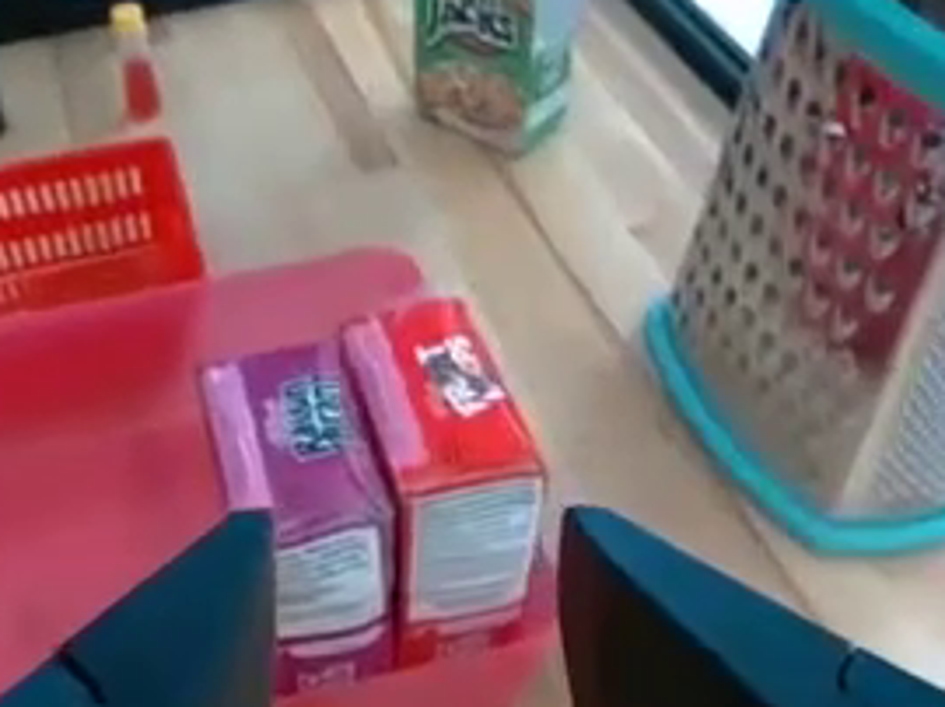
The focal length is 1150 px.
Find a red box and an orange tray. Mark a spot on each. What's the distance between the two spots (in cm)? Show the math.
Red box: at (453, 435), depth ≈ 31.0 cm
Orange tray: at (54, 229), depth ≈ 54.2 cm
Gap across the image ≈ 18.6 cm
Depth gap = 54.2 - 31.0 = 23.2 cm
Distance = sqrt(gap across the image^2 + depth gap^2) = sqrt(18.6^2 + 23.2^2) = 29.7 cm
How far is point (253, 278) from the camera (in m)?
0.450
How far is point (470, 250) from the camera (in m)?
0.553
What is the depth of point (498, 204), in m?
0.578
